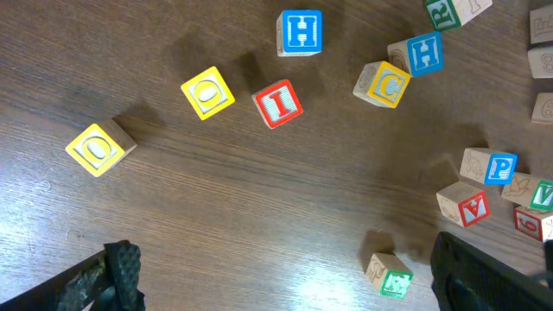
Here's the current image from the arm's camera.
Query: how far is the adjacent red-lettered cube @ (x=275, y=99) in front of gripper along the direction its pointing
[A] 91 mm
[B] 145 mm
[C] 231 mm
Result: [B] 145 mm
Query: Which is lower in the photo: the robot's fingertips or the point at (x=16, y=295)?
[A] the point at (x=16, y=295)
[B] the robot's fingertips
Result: [A] the point at (x=16, y=295)
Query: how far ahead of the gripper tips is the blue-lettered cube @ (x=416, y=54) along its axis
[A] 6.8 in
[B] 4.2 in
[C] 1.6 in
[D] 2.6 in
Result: [A] 6.8 in
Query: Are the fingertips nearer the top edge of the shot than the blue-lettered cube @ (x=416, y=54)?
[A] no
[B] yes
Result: [A] no
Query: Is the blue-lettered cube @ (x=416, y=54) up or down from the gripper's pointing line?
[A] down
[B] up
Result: [B] up
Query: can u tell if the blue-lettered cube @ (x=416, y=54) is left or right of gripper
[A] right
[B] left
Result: [A] right
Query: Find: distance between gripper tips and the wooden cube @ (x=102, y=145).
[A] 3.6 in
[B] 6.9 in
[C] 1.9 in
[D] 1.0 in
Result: [B] 6.9 in
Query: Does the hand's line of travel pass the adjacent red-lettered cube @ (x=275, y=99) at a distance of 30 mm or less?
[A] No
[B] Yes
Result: [B] Yes
